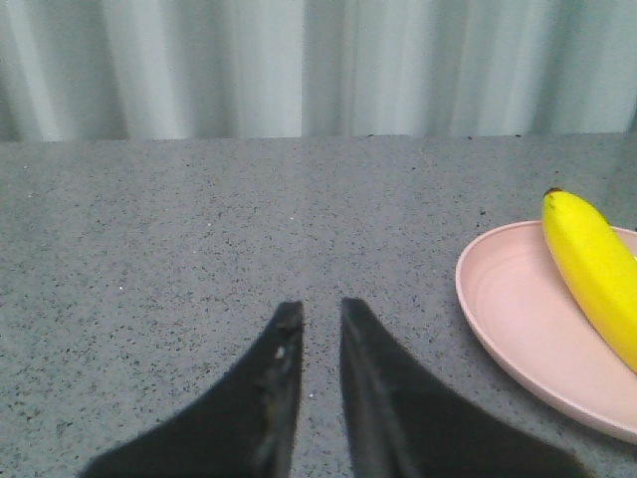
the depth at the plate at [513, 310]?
Around 331 millimeters
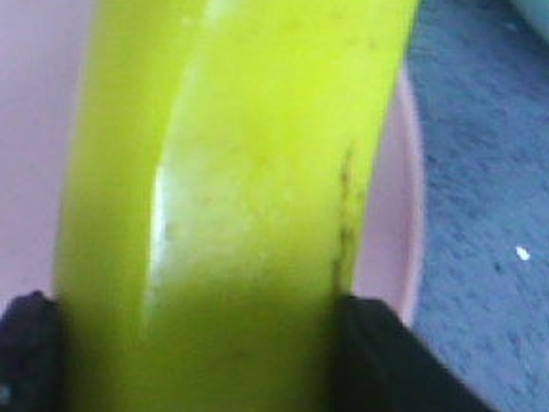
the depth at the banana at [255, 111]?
Around 108 millimeters
